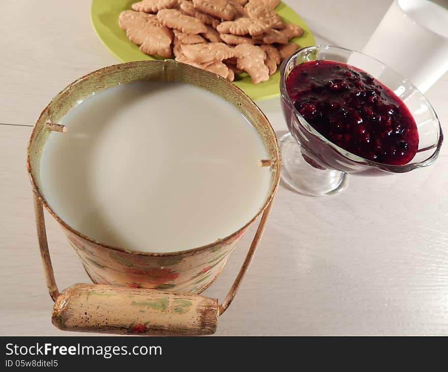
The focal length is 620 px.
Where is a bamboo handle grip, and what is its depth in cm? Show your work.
Position in the image: (134, 311)
Endpoints: (53, 308), (216, 316)
Size in the image = sqrt((216 - 53)**2 + (316 - 308)**2) = 163 px
True size ~ 8.5 cm
Distance from the camera = focal length * true size / size in the image = 620 * 8.5 / 163 = 32.3 cm
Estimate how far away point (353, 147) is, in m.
0.407
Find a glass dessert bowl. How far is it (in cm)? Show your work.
Position in the image: (328, 155)
Endpoints: (281, 138), (435, 114)
Size in the image = sqrt((435 - 281)**2 + (138 - 114)**2) = 156 px
True size ~ 11.3 cm
Distance from the camera = focal length * true size / size in the image = 620 * 11.3 / 156 = 44.9 cm
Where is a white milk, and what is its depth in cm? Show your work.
Position in the image: (154, 168)
Endpoints: (42, 166), (268, 170)
Size in the image = sqrt((268 - 42)**2 + (170 - 166)**2) = 226 px
True size ~ 13.3 cm
Distance from the camera = focal length * true size / size in the image = 620 * 13.3 / 226 = 36.5 cm
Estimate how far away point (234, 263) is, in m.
0.427
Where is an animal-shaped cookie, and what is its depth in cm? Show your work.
Position in the image: (207, 52)
Endpoints: (182, 51), (234, 52)
Size in the image = sqrt((234 - 182)**2 + (52 - 51)**2) = 52 px
True size ~ 4.3 cm
Distance from the camera = focal length * true size / size in the image = 620 * 4.3 / 52 = 51.3 cm
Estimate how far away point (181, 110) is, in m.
0.392
